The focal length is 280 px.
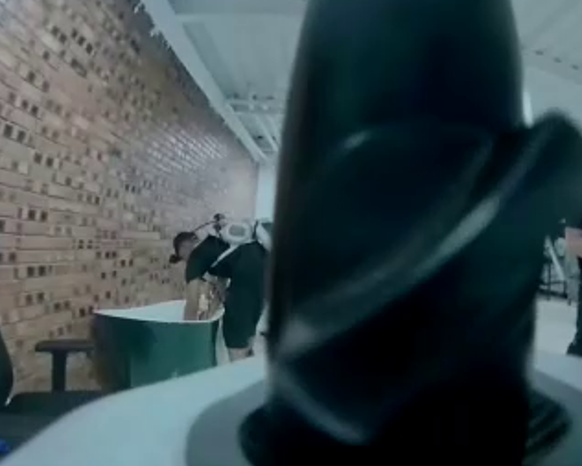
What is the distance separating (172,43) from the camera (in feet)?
5.821

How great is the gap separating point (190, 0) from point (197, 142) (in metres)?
1.166

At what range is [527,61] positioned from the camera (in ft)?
4.613

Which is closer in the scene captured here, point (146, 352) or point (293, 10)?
point (146, 352)

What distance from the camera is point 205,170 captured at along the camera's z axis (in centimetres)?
273.0

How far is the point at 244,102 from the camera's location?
3050mm

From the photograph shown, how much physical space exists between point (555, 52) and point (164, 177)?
3.297 meters

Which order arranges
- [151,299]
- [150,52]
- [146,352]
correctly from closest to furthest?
1. [146,352]
2. [150,52]
3. [151,299]

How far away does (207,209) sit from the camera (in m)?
2.849

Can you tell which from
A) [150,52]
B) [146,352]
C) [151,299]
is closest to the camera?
[146,352]

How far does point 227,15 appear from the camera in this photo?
1.684m

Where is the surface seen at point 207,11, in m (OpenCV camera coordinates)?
(-0.697, -1.508, 1.696)

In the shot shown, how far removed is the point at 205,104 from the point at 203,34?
24.69 inches

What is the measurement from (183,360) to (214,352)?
16.9 centimetres

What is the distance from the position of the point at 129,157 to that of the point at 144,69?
545 millimetres

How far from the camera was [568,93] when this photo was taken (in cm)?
163.6

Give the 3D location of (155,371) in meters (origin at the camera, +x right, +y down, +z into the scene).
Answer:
(-0.684, 0.660, 1.328)

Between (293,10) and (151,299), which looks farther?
(151,299)

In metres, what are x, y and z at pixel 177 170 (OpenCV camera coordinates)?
(-0.908, -0.474, 2.233)

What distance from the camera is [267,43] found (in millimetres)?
2139

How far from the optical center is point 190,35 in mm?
2122

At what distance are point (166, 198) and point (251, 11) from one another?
1447 mm
